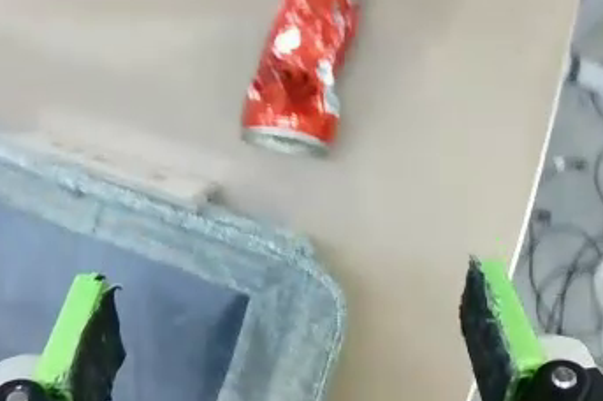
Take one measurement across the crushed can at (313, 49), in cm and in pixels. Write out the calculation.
Actual size ≈ 4.6 cm
Endpoints: (267, 38), (346, 58)
Apparent size = √((346 - 267)² + (58 - 38)²) = 81 px
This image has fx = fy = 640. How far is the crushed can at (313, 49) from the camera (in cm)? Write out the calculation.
Distance = focal length × actual size / apparent size = 640 × 4.6 / 81 = 36.3 cm
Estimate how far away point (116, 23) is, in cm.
39.3
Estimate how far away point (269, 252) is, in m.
0.288
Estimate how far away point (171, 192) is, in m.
0.363
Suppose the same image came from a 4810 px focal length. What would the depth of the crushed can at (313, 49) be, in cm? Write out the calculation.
Distance = focal length × actual size / apparent size = 4810 × 4.6 / 81 = 273.2 cm
